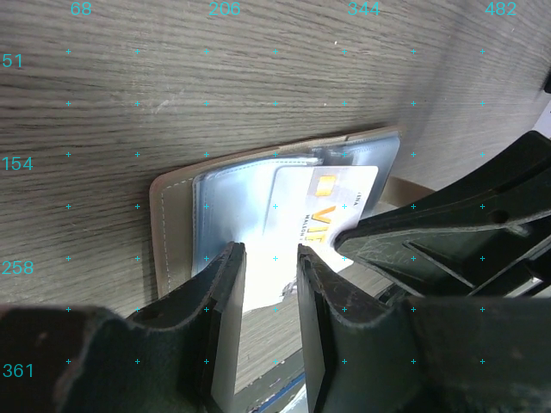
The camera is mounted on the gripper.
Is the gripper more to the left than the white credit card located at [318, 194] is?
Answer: yes
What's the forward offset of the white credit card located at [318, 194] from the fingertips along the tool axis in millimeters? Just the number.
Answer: 27
